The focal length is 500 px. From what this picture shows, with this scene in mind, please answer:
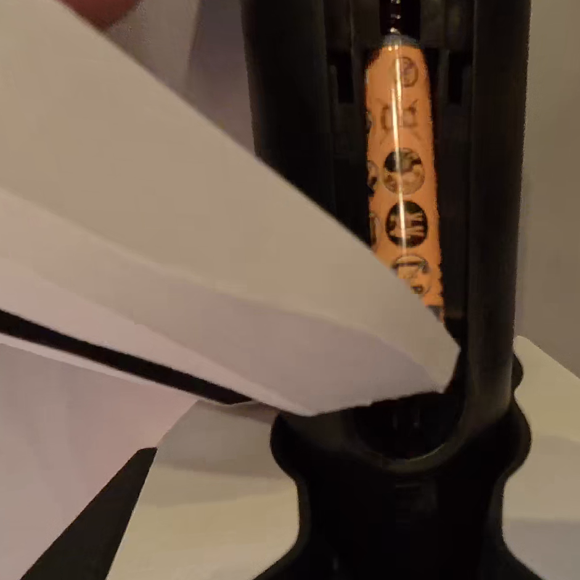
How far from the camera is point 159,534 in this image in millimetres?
74

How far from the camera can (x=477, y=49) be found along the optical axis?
0.250 ft

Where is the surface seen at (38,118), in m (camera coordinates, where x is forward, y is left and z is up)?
(0.040, 0.015, 0.010)

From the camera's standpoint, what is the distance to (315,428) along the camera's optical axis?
3.34 inches

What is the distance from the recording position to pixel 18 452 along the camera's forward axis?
0.714 feet

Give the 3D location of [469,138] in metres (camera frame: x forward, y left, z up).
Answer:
(0.079, -0.029, 0.023)

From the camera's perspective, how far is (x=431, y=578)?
8.1 cm

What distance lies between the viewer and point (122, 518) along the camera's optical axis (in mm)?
78

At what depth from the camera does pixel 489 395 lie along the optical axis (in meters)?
0.081

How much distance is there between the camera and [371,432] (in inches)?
3.28

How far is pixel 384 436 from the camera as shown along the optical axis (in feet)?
0.274
